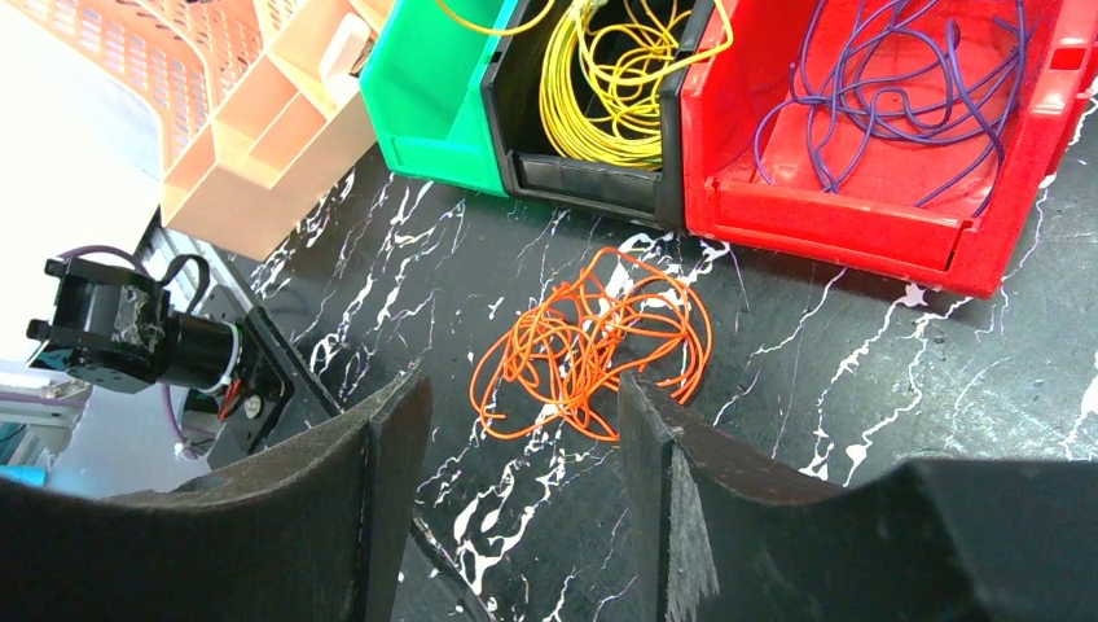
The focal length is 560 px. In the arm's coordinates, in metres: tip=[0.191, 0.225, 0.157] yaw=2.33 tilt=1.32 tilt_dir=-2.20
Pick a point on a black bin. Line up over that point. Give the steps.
Black bin: at (635, 195)
Going straight down, the gripper lands at: (703, 451)
Gap right in the image: about -0.006 m
Gap up in the image: about 0.119 m
Image right, in the arm's axes = (cos(yaw), sin(yaw)) = (cos(2.33), sin(2.33)) = (-0.688, 0.725)
Image up, in the arm's axes = (-sin(yaw), cos(yaw)) = (-0.725, -0.688)
Move = gap right * image right + gap up * image up = -0.006 * (-0.688, 0.725) + 0.119 * (-0.725, -0.688) = (-0.082, -0.086) m
Goal = tip + move = (0.191, 0.225) + (-0.082, -0.086) = (0.109, 0.139) m
Length of the move = sqrt((-0.082)^2 + (-0.086)^2) = 0.119 m
Lined up to begin with (within 0.02 m)? 0.119 >= 0.02, so no
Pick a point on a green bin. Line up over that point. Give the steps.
Green bin: at (425, 68)
Going straight down, the gripper lands at: (703, 451)
Gap right in the image: about -0.149 m
Gap up in the image: about 0.273 m
Image right, in the arm's axes = (cos(yaw), sin(yaw)) = (cos(2.33), sin(2.33)) = (-0.688, 0.725)
Image up, in the arm's axes = (-sin(yaw), cos(yaw)) = (-0.725, -0.688)
Move = gap right * image right + gap up * image up = -0.149 * (-0.688, 0.725) + 0.273 * (-0.725, -0.688) = (-0.095, -0.296) m
Goal = tip + move = (0.191, 0.225) + (-0.095, -0.296) = (0.096, -0.071) m
Length of the move = sqrt((-0.095)^2 + (-0.296)^2) = 0.311 m
Lined up to begin with (within 0.02 m)? 0.311 >= 0.02, so no
